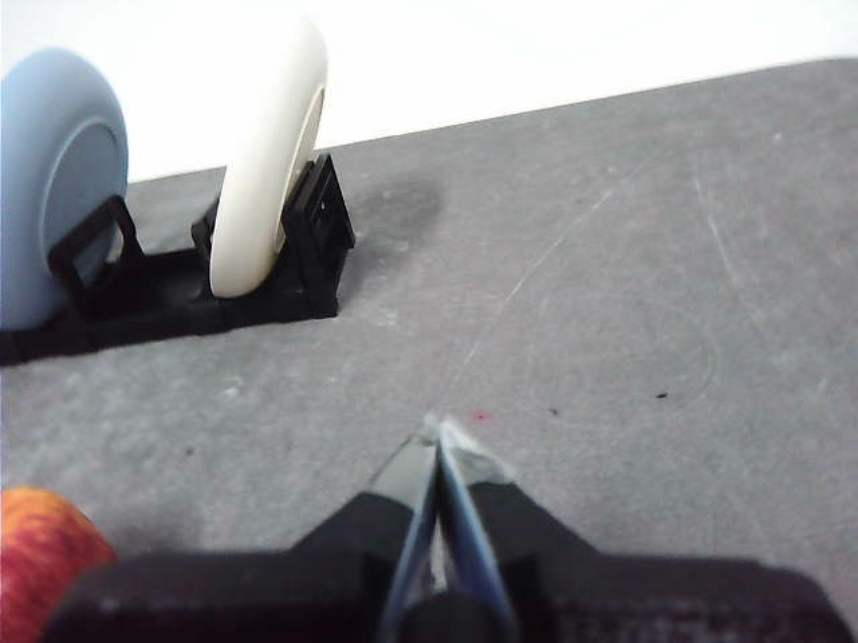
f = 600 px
Because of the apple at pixel 48,543, which side of the frame is the safe lane, right or left?
right
From the wrist camera's view, on which side of the gripper, left or right, could another object sit while sharing the apple at pixel 48,543's side?
left
